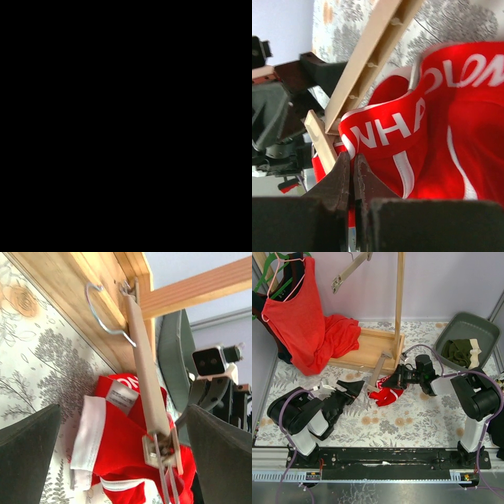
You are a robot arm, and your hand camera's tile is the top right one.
left or right the red briefs at pixel x=497, y=131 ... right
the red briefs at pixel x=497, y=131 depth estimate ... 13.4 centimeters
